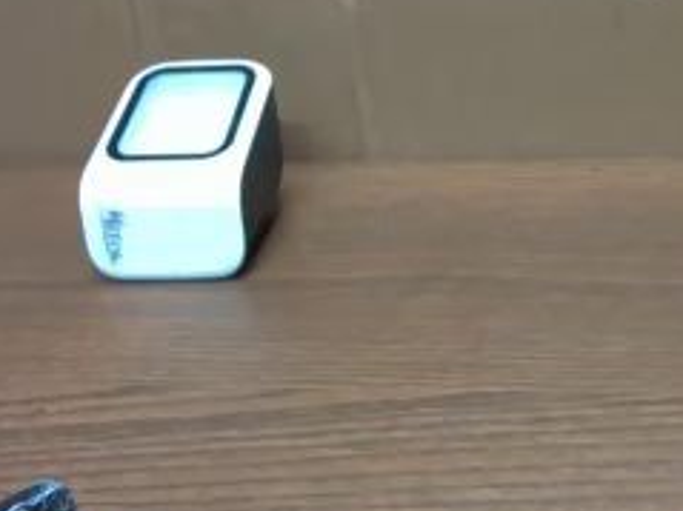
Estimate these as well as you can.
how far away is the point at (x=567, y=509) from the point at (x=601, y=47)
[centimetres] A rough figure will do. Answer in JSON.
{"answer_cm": 35}
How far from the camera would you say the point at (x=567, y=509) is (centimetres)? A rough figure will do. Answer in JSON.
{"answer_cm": 35}
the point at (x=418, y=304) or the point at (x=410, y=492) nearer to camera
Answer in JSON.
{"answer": "point at (x=410, y=492)"}
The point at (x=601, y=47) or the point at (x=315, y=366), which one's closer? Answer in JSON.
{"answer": "point at (x=315, y=366)"}
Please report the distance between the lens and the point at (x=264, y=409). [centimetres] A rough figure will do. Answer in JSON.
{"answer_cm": 43}
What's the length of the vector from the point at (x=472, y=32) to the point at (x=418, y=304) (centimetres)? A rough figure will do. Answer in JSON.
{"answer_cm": 22}
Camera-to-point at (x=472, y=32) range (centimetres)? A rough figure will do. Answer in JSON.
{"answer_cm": 61}
